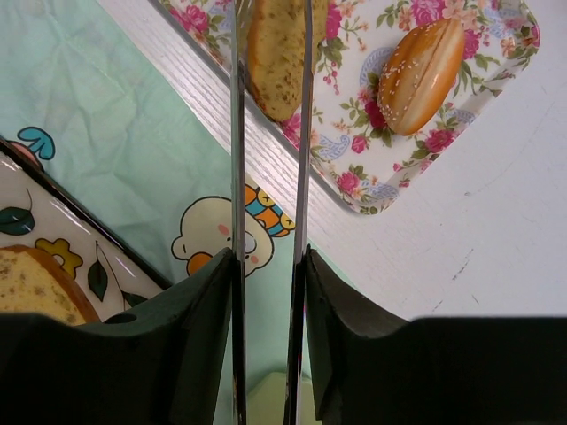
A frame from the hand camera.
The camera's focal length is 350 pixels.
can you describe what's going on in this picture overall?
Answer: a dark gripper with two long thin prongs is reaching over a floral tray holding bread-like items, including a bun with seeds on top. underneath is a pale green cloth with cartoon prints beside a plain white surface. on the left there's part of another patterned tray with a brownish, bread-like piece on it.
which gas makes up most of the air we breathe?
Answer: nitrogen, about 78%
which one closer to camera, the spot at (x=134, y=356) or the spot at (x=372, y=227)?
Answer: the spot at (x=134, y=356)
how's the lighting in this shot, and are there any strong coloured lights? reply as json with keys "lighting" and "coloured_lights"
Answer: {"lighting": "soft and a bit dim", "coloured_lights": false}
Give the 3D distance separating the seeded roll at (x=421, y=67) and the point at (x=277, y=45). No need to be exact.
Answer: 9 cm
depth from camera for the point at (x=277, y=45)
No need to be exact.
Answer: 21 cm
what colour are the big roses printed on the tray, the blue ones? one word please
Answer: pink
